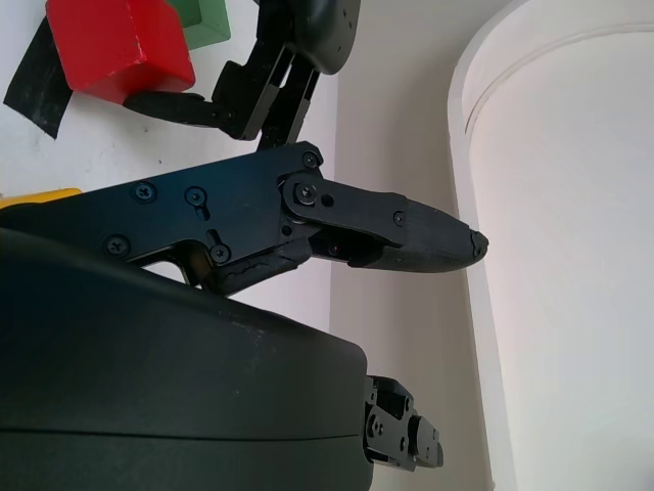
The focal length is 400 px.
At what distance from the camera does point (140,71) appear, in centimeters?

About 20.8 centimeters.

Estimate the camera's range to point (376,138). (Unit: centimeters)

About 101.8 centimeters.

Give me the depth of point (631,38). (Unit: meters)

About 0.916 meters.

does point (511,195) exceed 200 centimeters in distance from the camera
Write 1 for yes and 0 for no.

0

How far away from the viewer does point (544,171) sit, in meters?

About 0.872 meters.

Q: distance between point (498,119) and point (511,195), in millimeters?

About 234 millimeters.

